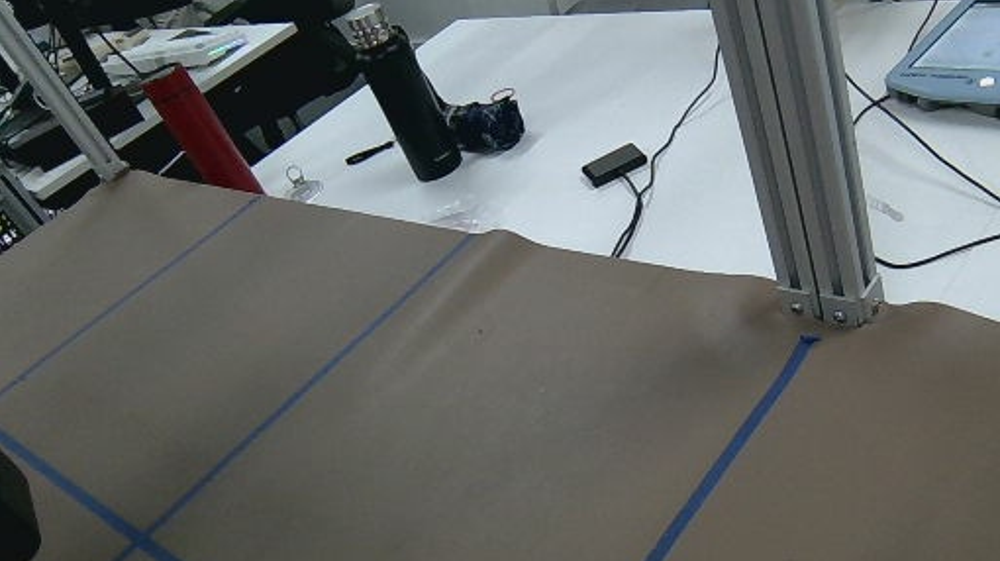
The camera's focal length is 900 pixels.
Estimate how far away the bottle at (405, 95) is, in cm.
111.3
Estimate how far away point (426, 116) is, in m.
1.21
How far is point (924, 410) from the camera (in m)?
0.55
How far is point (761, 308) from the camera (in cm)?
66.3
